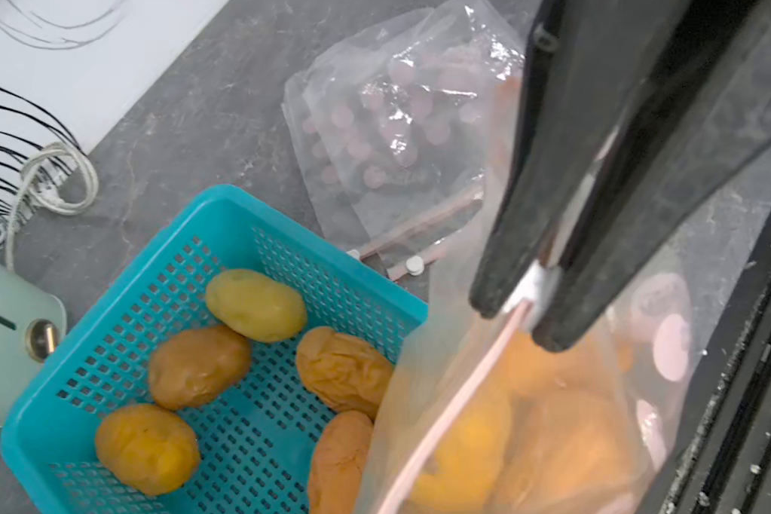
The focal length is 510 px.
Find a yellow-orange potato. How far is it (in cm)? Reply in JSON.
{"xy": [203, 360], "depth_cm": 42.6}
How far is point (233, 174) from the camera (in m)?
0.587
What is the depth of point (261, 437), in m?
0.443
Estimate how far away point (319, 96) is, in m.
0.540
